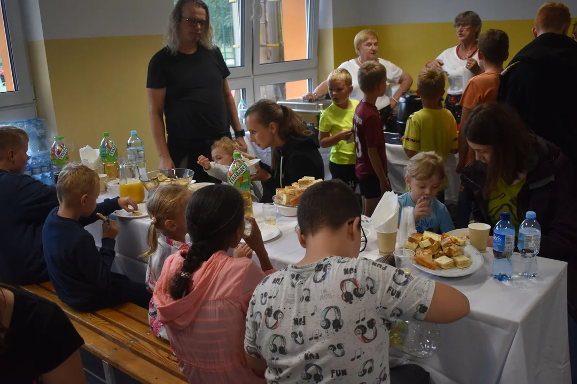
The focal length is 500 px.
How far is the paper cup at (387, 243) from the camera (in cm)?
179.5
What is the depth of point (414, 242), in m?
1.726
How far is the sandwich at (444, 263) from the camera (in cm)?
159.2
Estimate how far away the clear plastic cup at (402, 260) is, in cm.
163.0
